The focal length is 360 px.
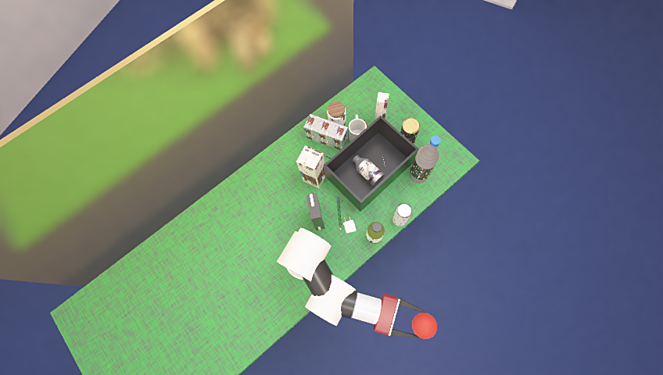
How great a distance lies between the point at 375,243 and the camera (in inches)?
52.20

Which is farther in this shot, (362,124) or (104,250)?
(104,250)

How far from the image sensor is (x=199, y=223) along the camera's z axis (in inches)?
54.88

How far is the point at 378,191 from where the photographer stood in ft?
4.35

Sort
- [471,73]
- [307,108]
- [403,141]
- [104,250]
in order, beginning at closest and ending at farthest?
[403,141] → [104,250] → [307,108] → [471,73]

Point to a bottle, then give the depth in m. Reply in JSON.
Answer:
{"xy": [375, 232], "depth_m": 1.216}

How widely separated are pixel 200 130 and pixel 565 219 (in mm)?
2025

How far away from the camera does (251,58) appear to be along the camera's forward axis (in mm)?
1268

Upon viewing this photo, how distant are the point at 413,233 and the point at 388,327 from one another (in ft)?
3.67

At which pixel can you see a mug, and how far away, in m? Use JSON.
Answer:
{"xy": [356, 127], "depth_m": 1.472}

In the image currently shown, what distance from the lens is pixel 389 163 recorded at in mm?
1431

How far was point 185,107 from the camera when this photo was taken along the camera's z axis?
1228mm

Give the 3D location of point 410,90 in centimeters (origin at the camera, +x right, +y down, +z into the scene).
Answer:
(52.9, -65.5, 240.3)

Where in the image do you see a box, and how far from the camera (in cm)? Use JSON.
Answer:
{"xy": [381, 105], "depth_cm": 132.6}

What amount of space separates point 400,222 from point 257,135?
0.80 meters

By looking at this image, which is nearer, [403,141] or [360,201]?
[360,201]

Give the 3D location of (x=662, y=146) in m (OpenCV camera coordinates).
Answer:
(2.021, -0.251, 2.179)

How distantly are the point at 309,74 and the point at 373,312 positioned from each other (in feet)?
3.46

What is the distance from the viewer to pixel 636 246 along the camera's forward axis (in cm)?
199.6

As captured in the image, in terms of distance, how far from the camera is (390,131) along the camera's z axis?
4.542 ft

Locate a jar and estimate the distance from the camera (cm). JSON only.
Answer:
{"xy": [337, 113], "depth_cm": 138.8}
